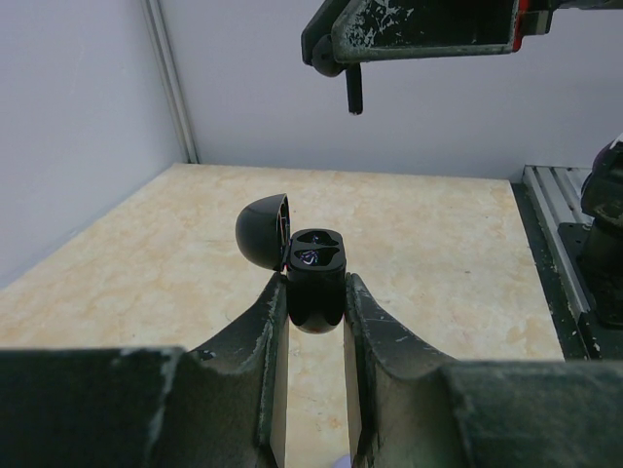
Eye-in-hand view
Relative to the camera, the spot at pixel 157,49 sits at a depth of 77.0cm.
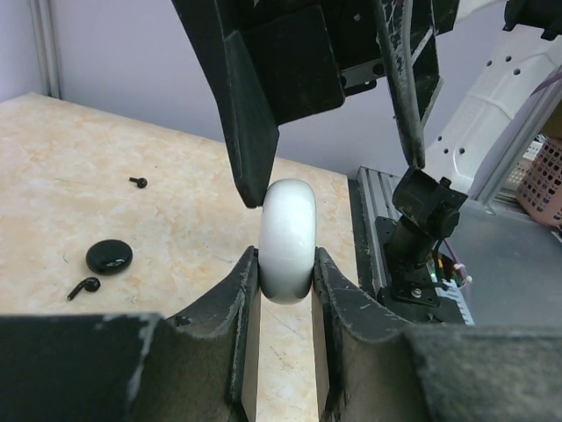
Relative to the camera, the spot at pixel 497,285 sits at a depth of 55.0cm.
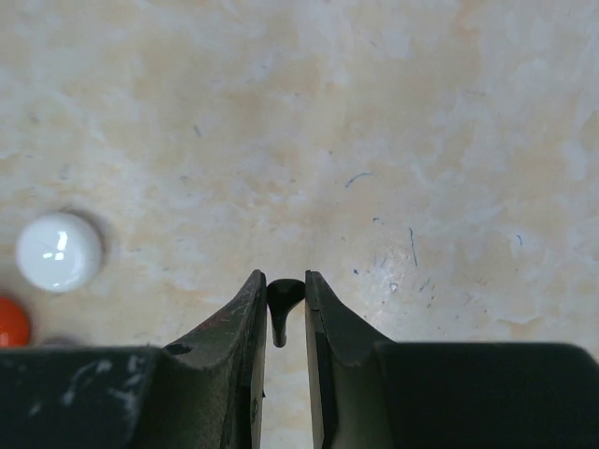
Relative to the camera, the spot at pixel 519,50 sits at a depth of 21.5cm.
